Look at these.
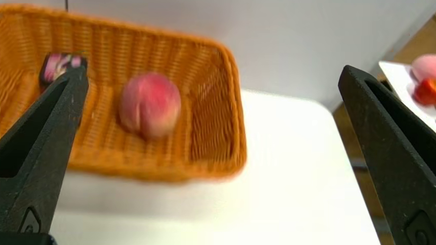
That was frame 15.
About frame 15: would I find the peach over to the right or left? left
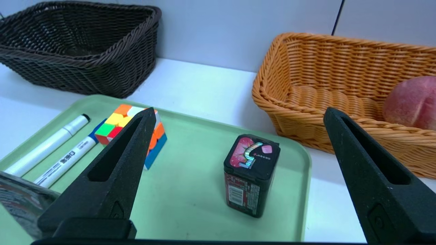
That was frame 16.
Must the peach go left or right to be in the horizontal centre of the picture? left
